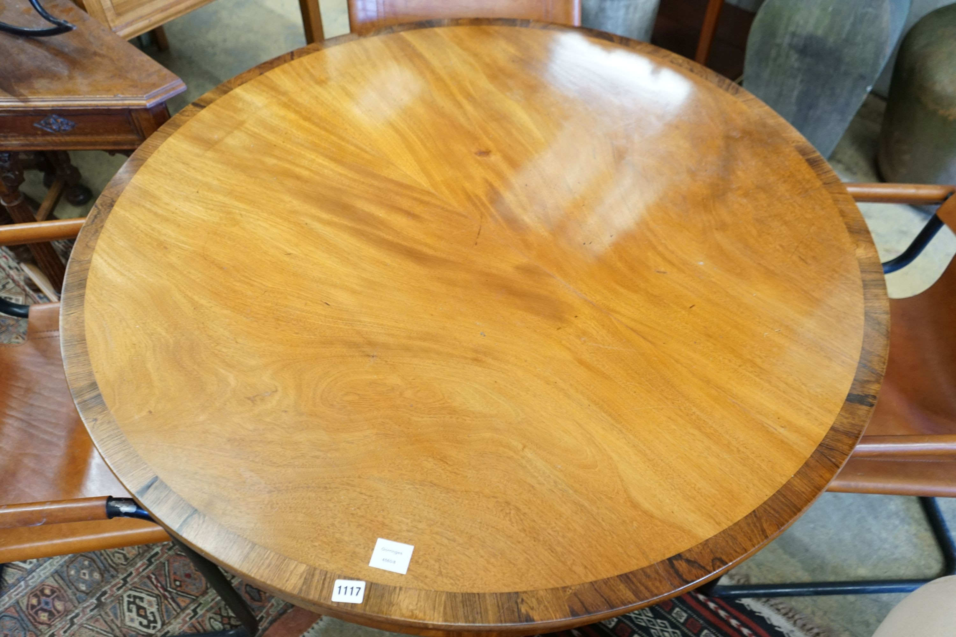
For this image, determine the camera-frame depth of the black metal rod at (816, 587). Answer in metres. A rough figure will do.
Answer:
About 1.90 metres
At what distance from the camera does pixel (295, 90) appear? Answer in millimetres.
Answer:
About 1753 millimetres
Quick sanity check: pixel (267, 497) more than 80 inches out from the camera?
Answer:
No
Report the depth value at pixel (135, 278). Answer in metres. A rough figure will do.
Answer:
About 1.47 metres
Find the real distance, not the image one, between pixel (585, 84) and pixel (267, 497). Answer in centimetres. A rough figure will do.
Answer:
About 98 centimetres
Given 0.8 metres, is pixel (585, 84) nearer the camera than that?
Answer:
No
